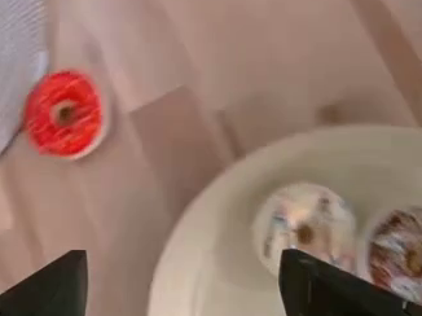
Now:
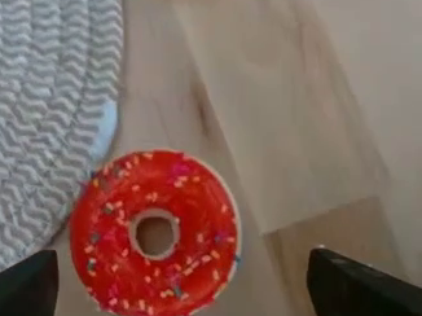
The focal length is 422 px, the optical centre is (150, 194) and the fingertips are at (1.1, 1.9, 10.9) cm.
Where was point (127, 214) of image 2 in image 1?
[49, 104]
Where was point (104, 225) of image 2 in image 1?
[38, 110]
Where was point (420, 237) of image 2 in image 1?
[213, 102]
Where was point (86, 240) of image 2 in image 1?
[28, 120]
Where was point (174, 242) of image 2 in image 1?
[76, 118]
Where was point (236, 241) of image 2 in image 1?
[101, 110]
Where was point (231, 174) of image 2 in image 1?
[109, 82]
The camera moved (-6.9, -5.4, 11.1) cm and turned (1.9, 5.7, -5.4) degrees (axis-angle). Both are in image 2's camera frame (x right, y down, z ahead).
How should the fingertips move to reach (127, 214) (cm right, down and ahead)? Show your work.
Match in image 1: (49, 104)
Lens distortion: small
Corrected for the turn = (49, 104) rotated by (-1.9, -5.7, 5.4) degrees = (13, 105)
Parallax in x = 13 - 127 = -114 px
Pixels from centre = 13 - 150 = -137 px
Depth = (focal length · move right - pixels from centre · move ahead) / parallax = (422 · (-6.9) - (-137) · 11.1) / (-114) = (-2911.8 - (-1520.7)) / (-114) = -1391.1 / (-114) = 12.2 cm
Right of the camera = (x - centre x) · depth / focal length = (127 - 150) · 12.2 / 422 = -0.7 cm
Down from the camera = (y - centre y) · depth / focal length = (214 - 194) · 12.2 / 422 = 0.6 cm
Offset = (right, down, depth) - fingertips = (-0.7, 0.6, 12.2) - (1.1, 1.9, 10.9) = (-1.8, -1.3, 1.3) cm
Would closing now pinch that exact spot? no
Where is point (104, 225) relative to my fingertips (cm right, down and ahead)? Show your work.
Match in image 1: (38, 110)
Lens distortion: small
Corrected for the turn = (38, 110) rotated by (-1.9, -5.7, 5.4) degrees = (1, 110)
Parallax in y = 110 - 225 = -115 px
Pixels from centre = 110 - 194 = -84 px
Depth = (focal length · move down - pixels from centre · move ahead) / parallax = (422 · (-5.4) - (-84) · 11.1) / (-115) = (-2278.8 - (-932.4)) / (-115) = -1346.4 / (-115) = 11.7 cm
Right of the camera = (x - centre x) · depth / focal length = (104 - 150) · 11.7 / 422 = -1.3 cm
Down from the camera = (y - centre y) · depth / focal length = (225 - 194) · 11.7 / 422 = 0.9 cm
Offset = (right, down, depth) - fingertips = (-1.3, 0.9, 11.7) - (1.1, 1.9, 10.9) = (-2.4, -1.0, 0.8) cm
Would closing now pinch that exact spot? maybe
